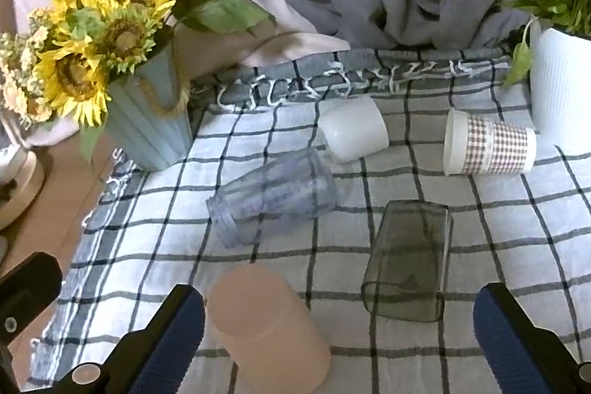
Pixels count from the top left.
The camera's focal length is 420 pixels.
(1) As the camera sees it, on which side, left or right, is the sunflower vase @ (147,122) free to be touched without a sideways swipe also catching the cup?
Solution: left
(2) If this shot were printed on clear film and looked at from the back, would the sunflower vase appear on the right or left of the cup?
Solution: right
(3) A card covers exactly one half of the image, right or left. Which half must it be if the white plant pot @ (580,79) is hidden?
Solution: right
